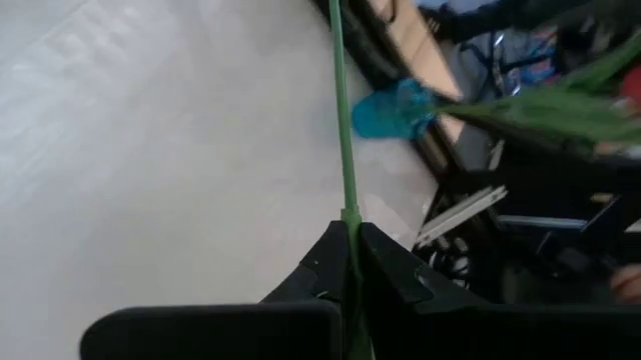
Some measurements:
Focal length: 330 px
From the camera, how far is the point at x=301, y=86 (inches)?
Roughly 15 inches.
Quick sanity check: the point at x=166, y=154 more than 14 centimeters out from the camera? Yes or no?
Yes.
